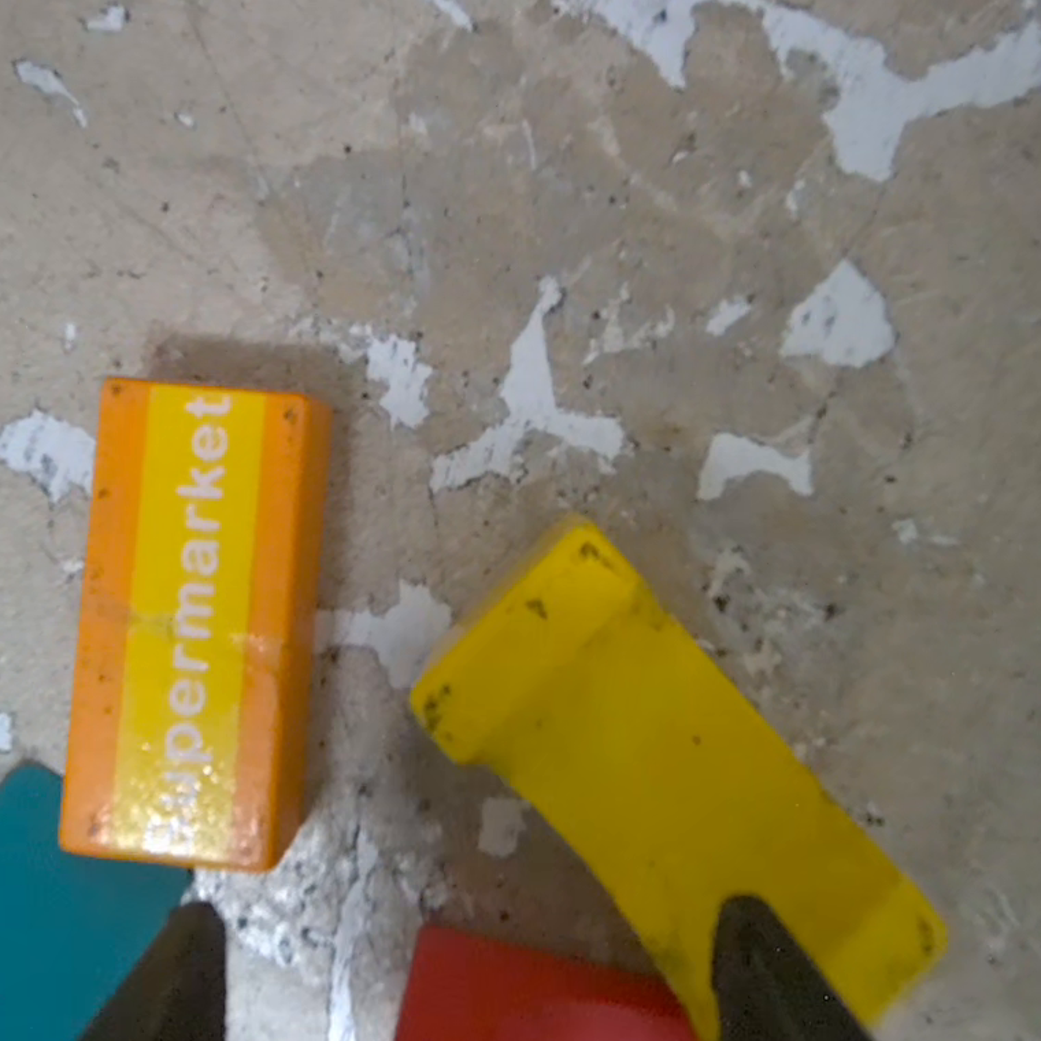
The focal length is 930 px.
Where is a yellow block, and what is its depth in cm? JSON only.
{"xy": [570, 695], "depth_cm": 11.4}
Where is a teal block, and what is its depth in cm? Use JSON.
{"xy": [14, 940], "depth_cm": 12.2}
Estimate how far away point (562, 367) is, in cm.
13.3
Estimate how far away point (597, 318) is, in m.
0.13
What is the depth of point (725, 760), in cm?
11.6
